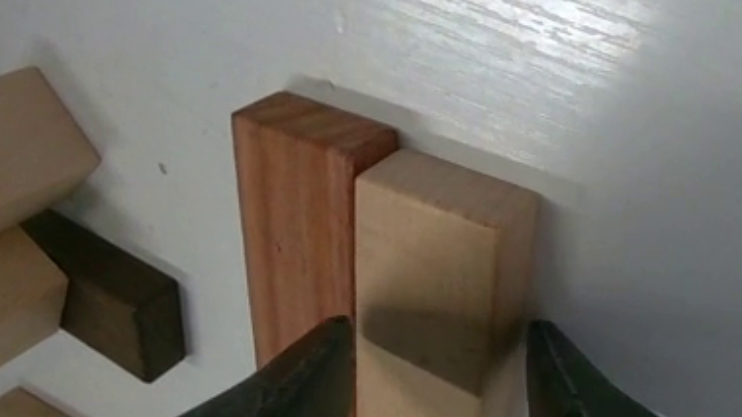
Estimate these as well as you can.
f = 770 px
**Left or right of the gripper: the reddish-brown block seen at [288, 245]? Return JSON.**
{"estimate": "left"}

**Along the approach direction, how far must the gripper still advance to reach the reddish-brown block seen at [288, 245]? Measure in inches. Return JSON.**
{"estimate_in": 0.6}

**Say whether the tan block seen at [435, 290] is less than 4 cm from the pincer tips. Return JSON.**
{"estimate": true}

